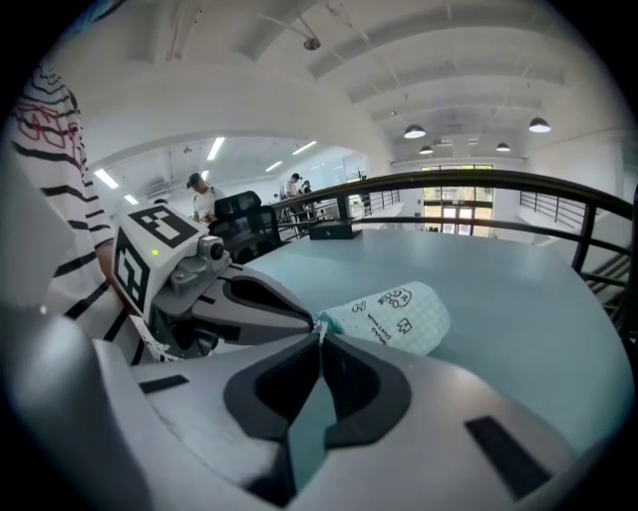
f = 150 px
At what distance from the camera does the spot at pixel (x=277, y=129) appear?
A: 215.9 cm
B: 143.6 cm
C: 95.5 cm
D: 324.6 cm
A
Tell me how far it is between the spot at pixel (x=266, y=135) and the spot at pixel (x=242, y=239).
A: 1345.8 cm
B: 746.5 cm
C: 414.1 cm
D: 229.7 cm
D
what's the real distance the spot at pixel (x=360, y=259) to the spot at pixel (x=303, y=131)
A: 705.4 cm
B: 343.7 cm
B
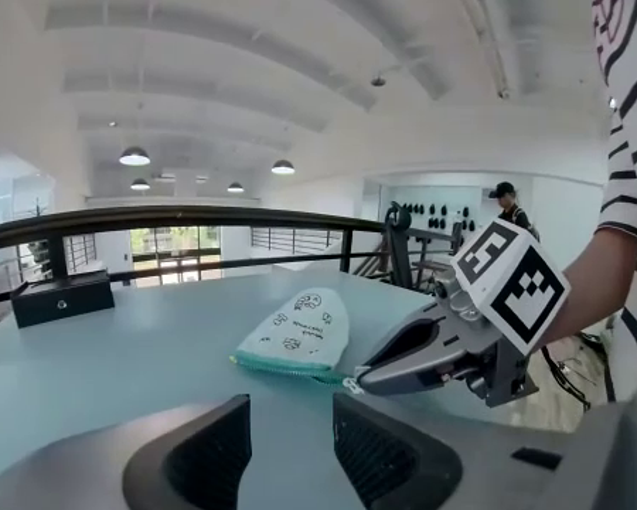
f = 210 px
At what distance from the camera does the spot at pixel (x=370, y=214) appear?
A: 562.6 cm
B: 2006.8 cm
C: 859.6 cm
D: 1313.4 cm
A
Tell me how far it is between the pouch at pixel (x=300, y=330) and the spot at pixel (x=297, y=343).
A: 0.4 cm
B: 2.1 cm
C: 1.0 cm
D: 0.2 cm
B
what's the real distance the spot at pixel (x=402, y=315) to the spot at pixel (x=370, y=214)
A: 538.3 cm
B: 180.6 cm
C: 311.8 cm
A
